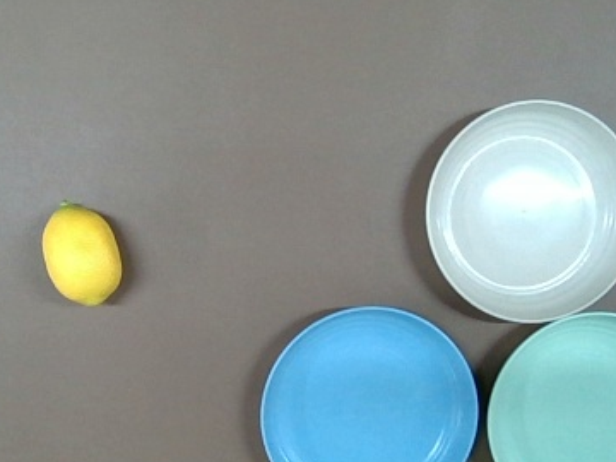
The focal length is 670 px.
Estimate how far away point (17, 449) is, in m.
0.616
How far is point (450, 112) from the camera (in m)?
0.604
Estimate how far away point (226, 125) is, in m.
0.601
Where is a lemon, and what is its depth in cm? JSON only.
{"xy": [81, 255], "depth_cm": 54.5}
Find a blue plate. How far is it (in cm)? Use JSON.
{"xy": [370, 401], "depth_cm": 61.0}
